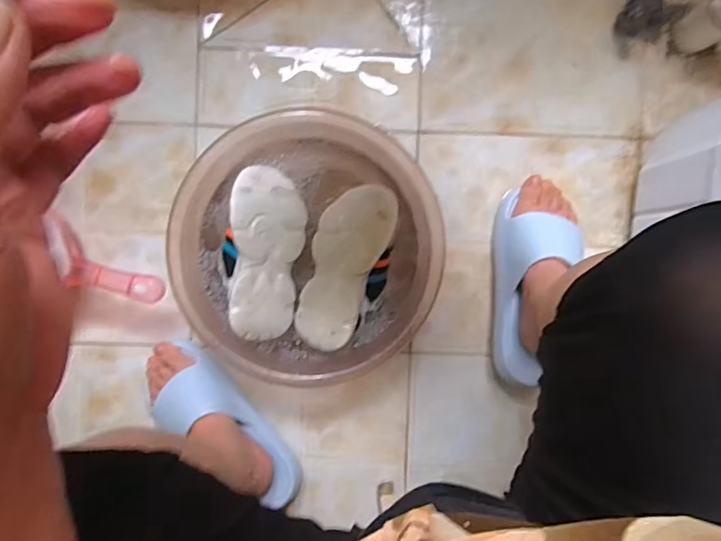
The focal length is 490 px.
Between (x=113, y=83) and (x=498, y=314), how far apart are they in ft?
1.85

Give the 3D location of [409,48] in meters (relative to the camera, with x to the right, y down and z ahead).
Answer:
(0.065, -0.300, 0.668)

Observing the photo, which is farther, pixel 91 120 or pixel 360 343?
pixel 360 343

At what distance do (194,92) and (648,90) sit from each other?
61.4 centimetres

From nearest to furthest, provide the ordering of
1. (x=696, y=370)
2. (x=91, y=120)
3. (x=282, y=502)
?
1. (x=91, y=120)
2. (x=696, y=370)
3. (x=282, y=502)

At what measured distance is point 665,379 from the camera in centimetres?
23.4

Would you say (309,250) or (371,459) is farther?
(371,459)

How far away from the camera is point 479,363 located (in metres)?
0.68

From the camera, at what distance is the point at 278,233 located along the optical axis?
22.85 inches

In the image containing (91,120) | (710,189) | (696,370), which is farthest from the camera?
(710,189)

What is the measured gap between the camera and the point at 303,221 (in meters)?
0.59

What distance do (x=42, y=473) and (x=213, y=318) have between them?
0.43 metres

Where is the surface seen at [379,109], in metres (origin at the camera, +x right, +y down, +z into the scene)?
(0.025, -0.219, 0.669)

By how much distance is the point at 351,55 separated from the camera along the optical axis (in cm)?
67.0

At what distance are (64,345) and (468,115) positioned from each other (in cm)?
61.2

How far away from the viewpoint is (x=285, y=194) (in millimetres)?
583

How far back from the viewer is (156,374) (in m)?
0.64

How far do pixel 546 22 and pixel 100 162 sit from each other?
0.64m

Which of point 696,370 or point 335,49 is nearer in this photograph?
point 696,370

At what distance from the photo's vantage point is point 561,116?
2.202ft

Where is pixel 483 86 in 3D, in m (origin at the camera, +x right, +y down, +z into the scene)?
(0.165, -0.249, 0.670)

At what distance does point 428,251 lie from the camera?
56.8cm

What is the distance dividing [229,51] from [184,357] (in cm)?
41.7
